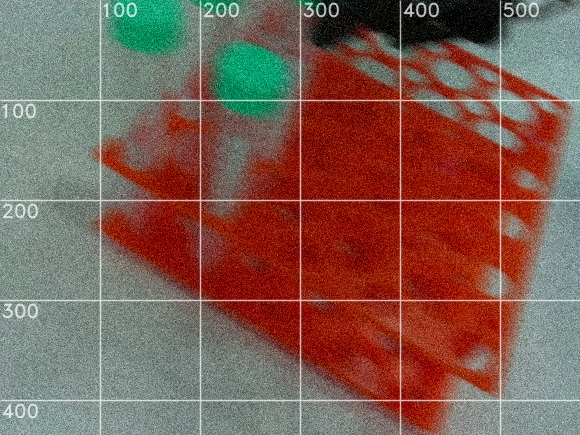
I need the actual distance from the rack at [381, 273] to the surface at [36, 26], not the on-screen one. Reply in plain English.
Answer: The distance from the rack at [381, 273] to the surface at [36, 26] is 23.7 cm.
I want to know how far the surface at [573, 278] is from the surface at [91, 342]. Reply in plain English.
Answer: The segment joining the surface at [573, 278] and the surface at [91, 342] has a length of 24.6 cm.
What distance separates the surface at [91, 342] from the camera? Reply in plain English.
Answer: The z-distance from the camera to the surface at [91, 342] is 20.8 cm.
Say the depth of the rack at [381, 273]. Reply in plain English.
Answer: From the look of it, the rack at [381, 273] is 19.1 cm from the camera.
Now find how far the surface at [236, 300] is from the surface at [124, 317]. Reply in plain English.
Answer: Measured in 3D, the distance from the surface at [124, 317] to the surface at [236, 300] is 4.4 cm.
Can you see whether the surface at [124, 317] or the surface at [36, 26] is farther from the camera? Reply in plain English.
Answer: Between the surface at [124, 317] and the surface at [36, 26], the object deeper in the scene is the surface at [36, 26].
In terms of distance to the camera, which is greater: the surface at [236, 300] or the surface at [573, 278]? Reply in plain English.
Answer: Between the surface at [573, 278] and the surface at [236, 300], the one that lies farther from the camera is the surface at [573, 278].
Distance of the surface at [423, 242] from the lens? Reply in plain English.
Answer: The surface at [423, 242] is at a depth of 21.5 cm.
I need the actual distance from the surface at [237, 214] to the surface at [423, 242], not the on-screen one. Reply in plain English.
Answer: The estimated distance from the surface at [423, 242] to the surface at [237, 214] is 7.4 cm.
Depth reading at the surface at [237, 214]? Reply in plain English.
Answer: In this image, the depth of the surface at [237, 214] is roughly 19.6 cm.
